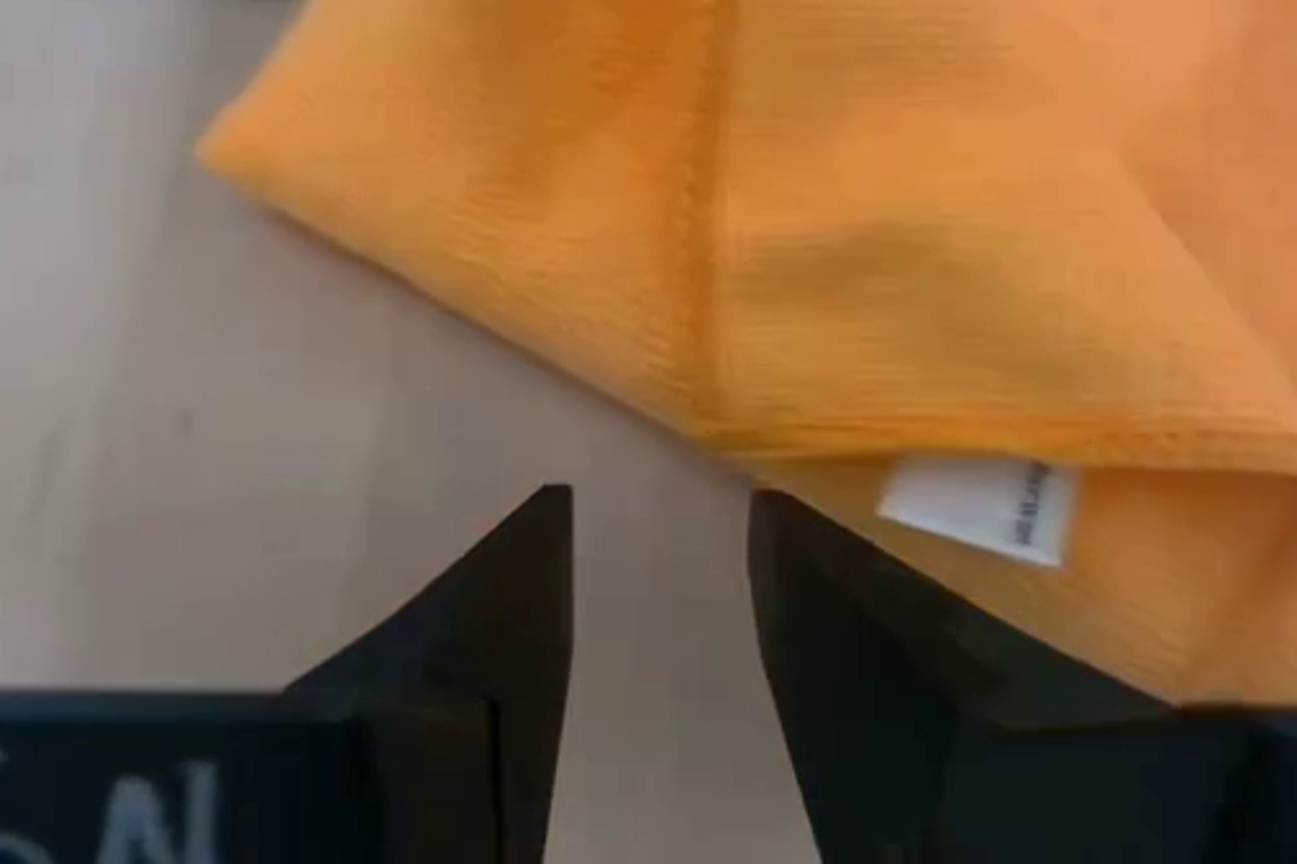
Q1. what is distance of the small white tag to the camera
Roughly is fine.
A1. around 11 centimeters

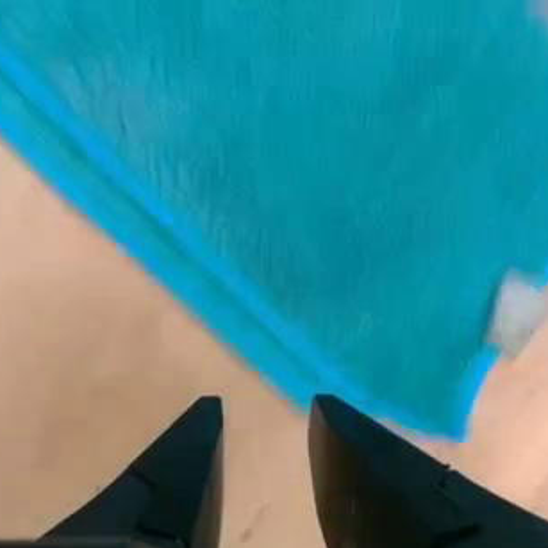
Q2. what is distance of the small white tag to the camera
Roughly is fine.
A2. around 19 centimeters

